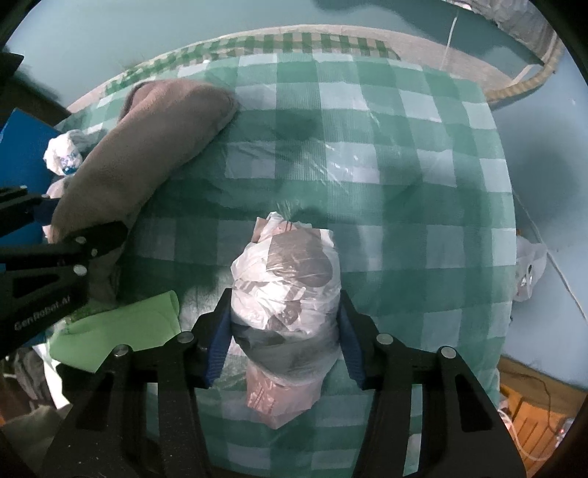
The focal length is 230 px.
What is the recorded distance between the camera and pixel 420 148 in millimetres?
139

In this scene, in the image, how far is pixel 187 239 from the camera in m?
0.15

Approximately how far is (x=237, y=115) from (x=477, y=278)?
0.742 feet

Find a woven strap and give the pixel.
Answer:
(525, 88)

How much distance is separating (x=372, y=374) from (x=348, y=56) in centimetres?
23.3

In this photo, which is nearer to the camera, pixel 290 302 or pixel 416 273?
pixel 290 302

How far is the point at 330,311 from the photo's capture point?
9.5 cm

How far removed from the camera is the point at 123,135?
11.1cm

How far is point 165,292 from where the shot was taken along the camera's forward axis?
14.5cm

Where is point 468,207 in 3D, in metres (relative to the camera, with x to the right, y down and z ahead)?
(0.140, -0.023, 0.130)

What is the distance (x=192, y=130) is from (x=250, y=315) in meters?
0.13

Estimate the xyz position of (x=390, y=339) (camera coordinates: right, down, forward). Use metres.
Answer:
(0.039, 0.038, 0.072)

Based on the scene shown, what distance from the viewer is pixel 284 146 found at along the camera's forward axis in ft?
0.49

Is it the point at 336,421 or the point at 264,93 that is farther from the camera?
the point at 264,93

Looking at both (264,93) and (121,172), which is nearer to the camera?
(121,172)

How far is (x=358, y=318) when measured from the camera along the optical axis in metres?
0.09

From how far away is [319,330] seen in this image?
0.09 metres

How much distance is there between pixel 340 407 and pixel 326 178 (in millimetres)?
162
